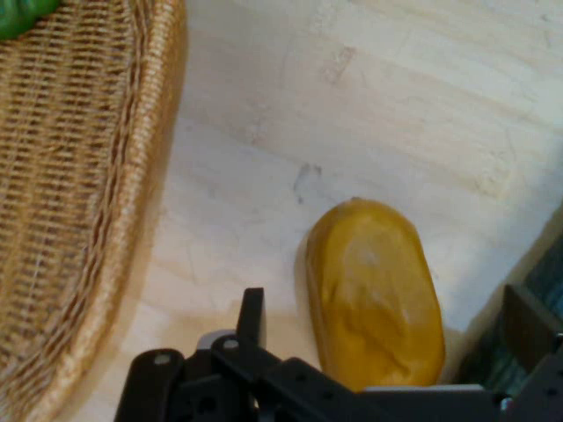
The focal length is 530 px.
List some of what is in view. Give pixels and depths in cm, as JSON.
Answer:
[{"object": "potato", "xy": [374, 291], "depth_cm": 20.7}]

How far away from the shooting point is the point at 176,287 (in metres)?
0.27

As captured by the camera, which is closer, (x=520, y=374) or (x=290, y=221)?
(x=520, y=374)

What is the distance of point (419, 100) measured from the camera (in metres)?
0.28

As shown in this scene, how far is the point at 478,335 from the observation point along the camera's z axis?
0.25 metres

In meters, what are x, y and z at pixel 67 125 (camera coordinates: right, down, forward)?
(-0.115, -0.046, 0.288)

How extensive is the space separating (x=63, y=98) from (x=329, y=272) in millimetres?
181

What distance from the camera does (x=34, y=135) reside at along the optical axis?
289 mm

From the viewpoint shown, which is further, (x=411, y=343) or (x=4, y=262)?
(x=4, y=262)

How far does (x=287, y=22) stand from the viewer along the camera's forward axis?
0.30 meters

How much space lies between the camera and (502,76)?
27.8 centimetres

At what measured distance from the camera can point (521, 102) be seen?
274 mm

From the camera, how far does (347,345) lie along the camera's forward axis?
0.21 metres

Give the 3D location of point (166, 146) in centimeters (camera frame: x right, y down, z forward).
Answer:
(-6.2, -3.5, 28.7)

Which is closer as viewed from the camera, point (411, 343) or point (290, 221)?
point (411, 343)

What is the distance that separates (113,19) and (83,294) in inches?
5.99

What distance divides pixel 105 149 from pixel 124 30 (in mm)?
70

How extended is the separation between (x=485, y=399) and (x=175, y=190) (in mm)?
205
